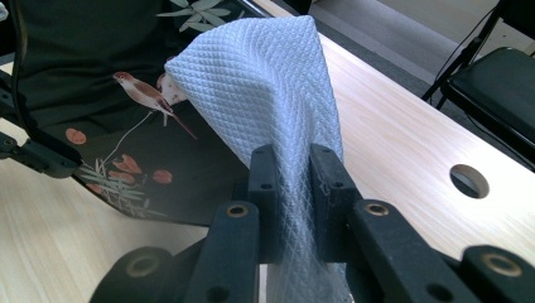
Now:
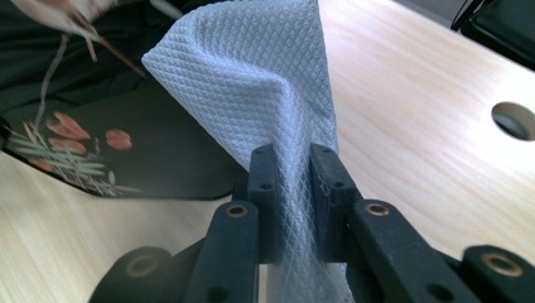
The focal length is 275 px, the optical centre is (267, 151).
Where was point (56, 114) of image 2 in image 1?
[123, 155]
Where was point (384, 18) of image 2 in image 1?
[370, 85]
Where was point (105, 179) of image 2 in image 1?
[140, 204]
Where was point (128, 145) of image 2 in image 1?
[168, 181]
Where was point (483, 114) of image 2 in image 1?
[443, 173]
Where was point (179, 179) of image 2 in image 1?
[200, 209]
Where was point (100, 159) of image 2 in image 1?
[142, 189]
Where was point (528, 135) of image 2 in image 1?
[479, 193]
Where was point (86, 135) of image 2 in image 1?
[139, 171]
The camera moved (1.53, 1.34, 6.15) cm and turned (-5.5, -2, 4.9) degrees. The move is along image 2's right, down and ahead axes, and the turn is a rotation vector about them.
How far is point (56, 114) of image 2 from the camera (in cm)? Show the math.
Match in image 1: (123, 155)
Lens distortion: small
Corrected for the turn = (123, 155) rotated by (5.5, 2, -4.9) degrees = (135, 140)
Shift in x = 135 − 56 = 79 px
Pixels from centre = 135 − 267 = -132 px
Depth = (focal length × move right − pixels from centre × move ahead) ÷ shift = (275 × 1.53 − (-132) × 6.15) ÷ 79 = (420.75 − (-811.8)) ÷ 79 = 1232.55 ÷ 79 = 15.6 cm
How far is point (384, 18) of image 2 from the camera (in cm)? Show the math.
Match in image 1: (370, 85)
Lens distortion: small
Corrected for the turn = (370, 85) rotated by (5.5, 2, -4.9) degrees = (377, 46)
Shift in y = 46 − 18 = 28 px
Pixels from centre = 46 − 151 = -105 px
Depth = (focal length × move down − pixels from centre × move ahead) ÷ shift = (275 × 1.34 − (-105) × 6.15) ÷ 28 = (368.5 − (-645.75)) ÷ 28 = 1014.25 ÷ 28 = 36.2 cm
